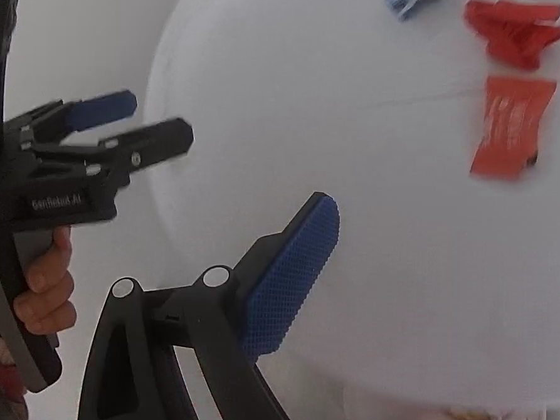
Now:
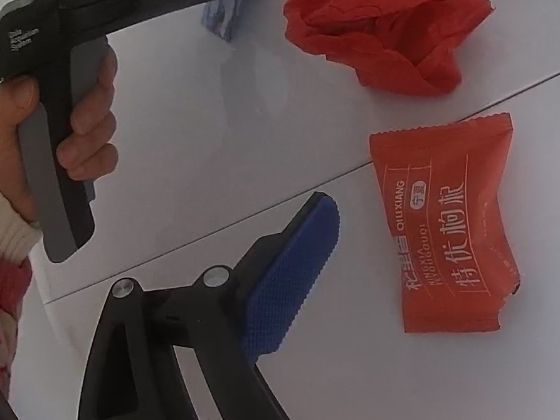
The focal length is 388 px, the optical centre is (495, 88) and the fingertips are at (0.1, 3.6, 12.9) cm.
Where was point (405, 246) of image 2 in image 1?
[489, 123]
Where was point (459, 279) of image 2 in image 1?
[509, 143]
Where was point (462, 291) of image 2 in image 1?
[508, 149]
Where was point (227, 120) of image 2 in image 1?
[399, 55]
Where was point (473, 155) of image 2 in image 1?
[534, 93]
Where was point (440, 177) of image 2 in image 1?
[516, 99]
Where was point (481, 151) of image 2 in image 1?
[538, 92]
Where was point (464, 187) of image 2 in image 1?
[525, 106]
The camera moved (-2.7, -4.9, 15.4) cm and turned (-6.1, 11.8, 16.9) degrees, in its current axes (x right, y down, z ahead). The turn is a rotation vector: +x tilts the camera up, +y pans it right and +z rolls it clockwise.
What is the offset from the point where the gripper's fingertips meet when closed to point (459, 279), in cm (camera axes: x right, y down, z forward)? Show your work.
In image 1: (509, 143)
Lens distortion: too large to triangulate
Estimated depth: about 11.7 cm
Right of the camera: about -1.2 cm
Down from the camera: about 6.4 cm
Offset = (right, down, depth) - fingertips = (-1.2, 6.4, 11.7) - (0.1, 3.6, 12.9) = (-1.3, 2.8, -1.2) cm
Between the fingers? no
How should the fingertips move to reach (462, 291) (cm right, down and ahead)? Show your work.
In image 1: (508, 149)
Lens distortion: too large to triangulate
Estimated depth: about 11.8 cm
Right of the camera: about -1.1 cm
Down from the camera: about 6.9 cm
Offset = (right, down, depth) - fingertips = (-1.1, 6.9, 11.8) - (0.1, 3.6, 12.9) = (-1.2, 3.3, -1.1) cm
Between the fingers? no
